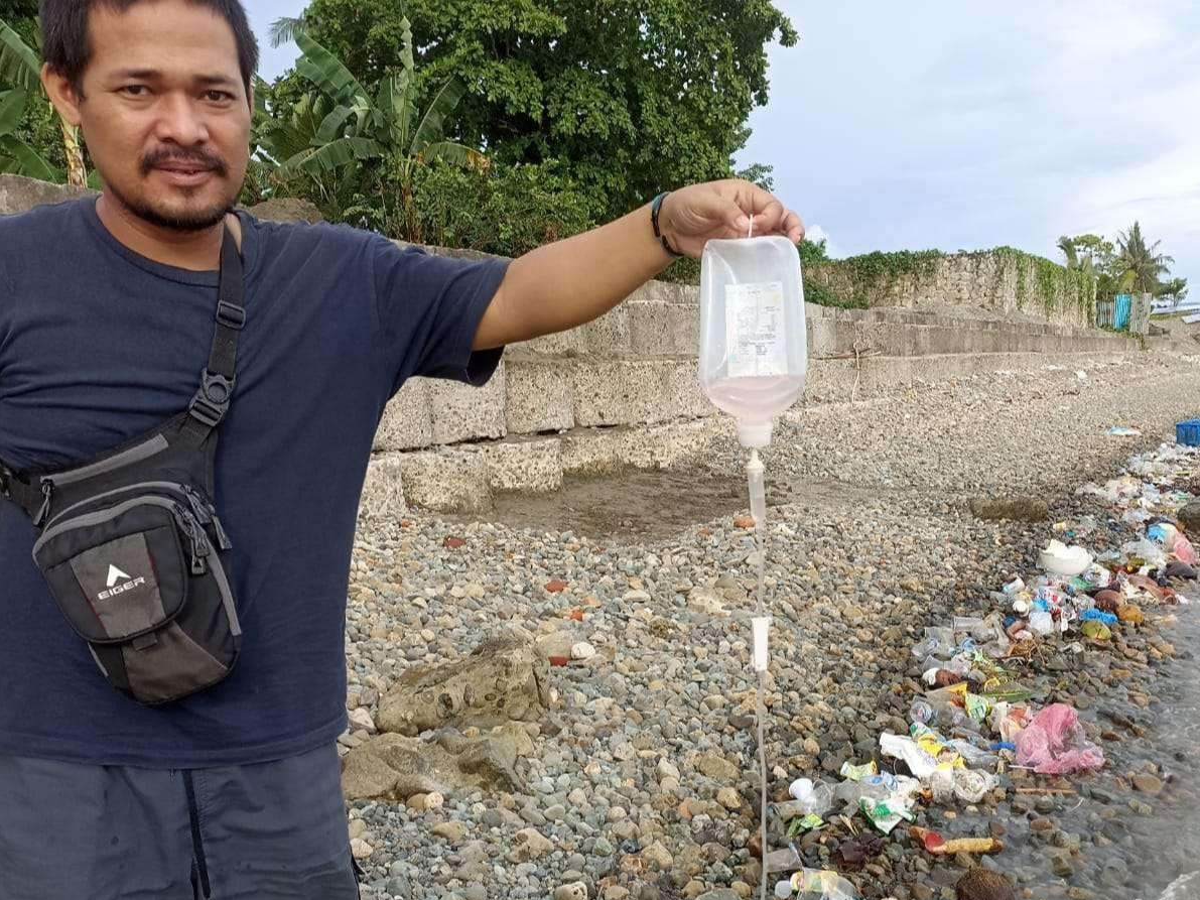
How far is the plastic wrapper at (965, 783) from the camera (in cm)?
309.4
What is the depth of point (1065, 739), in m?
3.41
